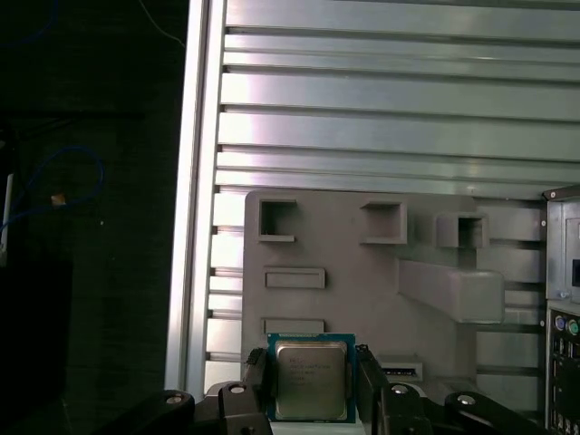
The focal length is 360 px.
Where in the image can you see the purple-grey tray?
(362, 272)

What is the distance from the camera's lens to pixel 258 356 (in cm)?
13.9

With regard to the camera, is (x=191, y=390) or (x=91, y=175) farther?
(x=91, y=175)

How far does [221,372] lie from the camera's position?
33.7cm

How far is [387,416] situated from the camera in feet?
0.300

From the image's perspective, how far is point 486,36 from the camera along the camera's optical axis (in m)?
0.350

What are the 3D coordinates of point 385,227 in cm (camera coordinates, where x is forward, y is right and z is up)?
(33.5, 8.9, -0.5)

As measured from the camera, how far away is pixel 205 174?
347 mm

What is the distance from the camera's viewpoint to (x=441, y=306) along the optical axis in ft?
0.702

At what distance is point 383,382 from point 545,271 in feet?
0.999

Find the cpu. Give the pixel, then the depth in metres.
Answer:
(311, 380), 0.142 metres

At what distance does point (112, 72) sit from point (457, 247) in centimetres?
132.4

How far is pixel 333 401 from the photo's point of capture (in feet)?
0.465

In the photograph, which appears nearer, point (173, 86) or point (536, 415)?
point (536, 415)

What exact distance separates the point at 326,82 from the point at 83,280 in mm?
1179

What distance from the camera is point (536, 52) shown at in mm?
349

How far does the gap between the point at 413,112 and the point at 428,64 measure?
51 mm

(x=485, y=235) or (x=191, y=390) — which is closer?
(x=485, y=235)

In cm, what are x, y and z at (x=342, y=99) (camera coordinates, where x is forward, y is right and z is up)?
(35.0, 5.1, 12.0)
